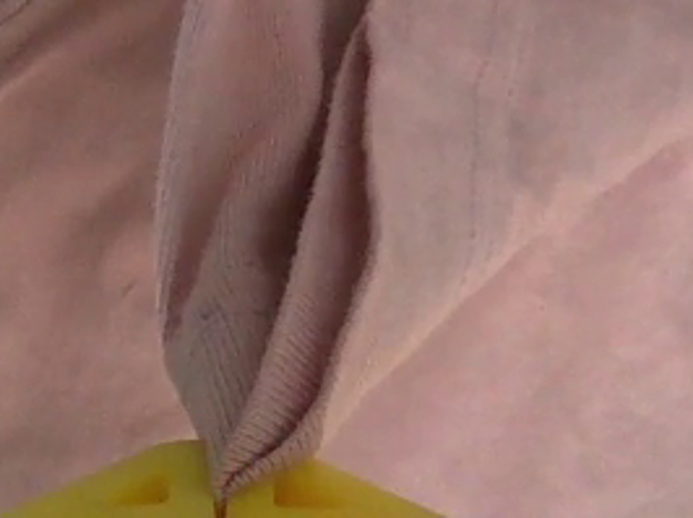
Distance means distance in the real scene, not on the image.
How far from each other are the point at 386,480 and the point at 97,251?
8.7 centimetres

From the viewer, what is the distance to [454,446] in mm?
234

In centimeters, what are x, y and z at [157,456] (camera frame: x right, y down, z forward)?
(-1.6, 1.7, 8.8)

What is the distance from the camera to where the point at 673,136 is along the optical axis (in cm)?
22.8

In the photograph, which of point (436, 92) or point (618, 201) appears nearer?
point (436, 92)

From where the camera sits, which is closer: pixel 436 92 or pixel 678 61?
pixel 436 92

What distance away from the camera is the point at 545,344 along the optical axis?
0.803 ft

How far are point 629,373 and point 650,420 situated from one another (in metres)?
0.016

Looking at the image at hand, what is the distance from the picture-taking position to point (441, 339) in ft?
0.740

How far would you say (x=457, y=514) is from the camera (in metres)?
0.238

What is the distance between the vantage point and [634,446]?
0.887ft

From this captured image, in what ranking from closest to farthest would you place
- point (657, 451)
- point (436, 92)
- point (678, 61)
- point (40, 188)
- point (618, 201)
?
point (40, 188) < point (436, 92) < point (678, 61) < point (618, 201) < point (657, 451)

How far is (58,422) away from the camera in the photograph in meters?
0.173

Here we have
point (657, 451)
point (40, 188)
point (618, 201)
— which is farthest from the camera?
point (657, 451)

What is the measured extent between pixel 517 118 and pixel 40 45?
0.299 feet

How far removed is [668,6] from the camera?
220 mm

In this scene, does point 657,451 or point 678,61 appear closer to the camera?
point 678,61

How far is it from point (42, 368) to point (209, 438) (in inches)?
3.46

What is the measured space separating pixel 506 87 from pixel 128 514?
0.451ft

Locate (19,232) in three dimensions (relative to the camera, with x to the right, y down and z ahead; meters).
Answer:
(-0.053, -0.004, 0.162)

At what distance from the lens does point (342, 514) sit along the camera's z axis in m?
0.080

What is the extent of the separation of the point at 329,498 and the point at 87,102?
10.1 centimetres

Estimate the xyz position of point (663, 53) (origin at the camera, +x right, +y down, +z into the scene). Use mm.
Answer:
(65, -43, 219)
